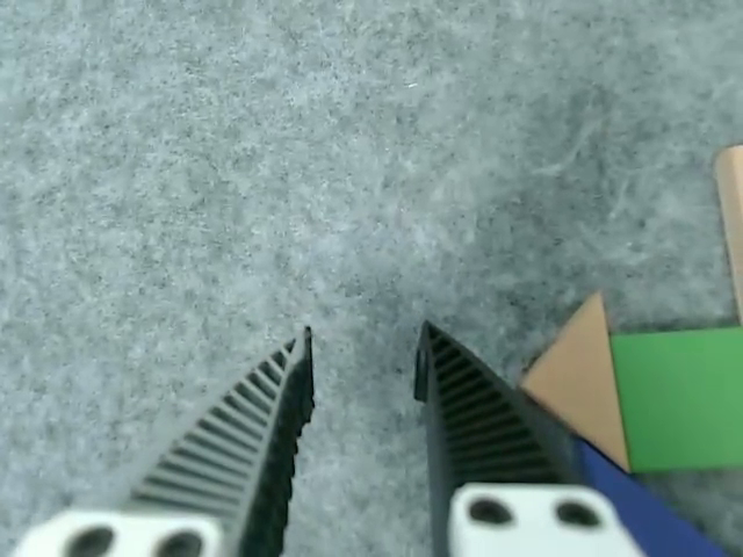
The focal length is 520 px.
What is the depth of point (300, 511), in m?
0.152
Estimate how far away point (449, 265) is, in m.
0.161
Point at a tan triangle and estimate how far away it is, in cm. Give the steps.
Pixel: (571, 382)
Endpoints: (530, 394), (614, 381)
Size in the image = √((614 − 530)² + (394 − 381)²) = 85 px
Actual size ≈ 2.2 cm
Distance from the camera = focal length × actual size / size in the image = 520 × 2.2 / 85 = 13.5 cm
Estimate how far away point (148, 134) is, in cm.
18.3
